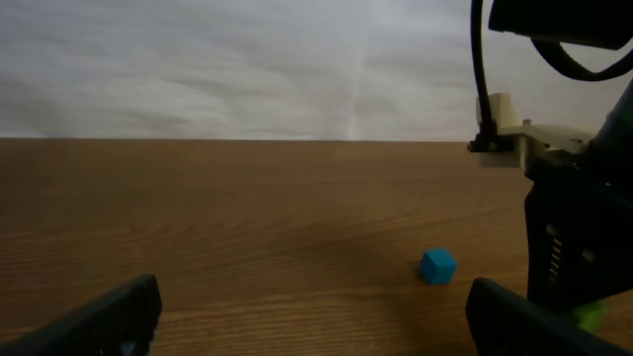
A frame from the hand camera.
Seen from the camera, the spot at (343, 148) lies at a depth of 648 mm.
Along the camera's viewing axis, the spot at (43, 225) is 363 mm out.
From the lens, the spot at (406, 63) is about 627 mm away.
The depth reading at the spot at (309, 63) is 589 mm.
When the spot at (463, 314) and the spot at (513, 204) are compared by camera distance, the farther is the spot at (513, 204).
